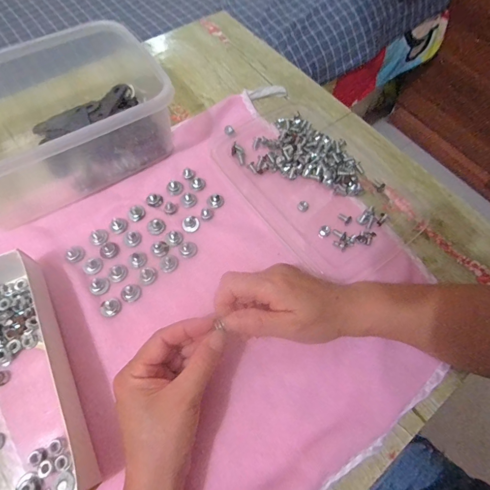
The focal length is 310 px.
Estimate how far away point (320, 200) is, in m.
0.364
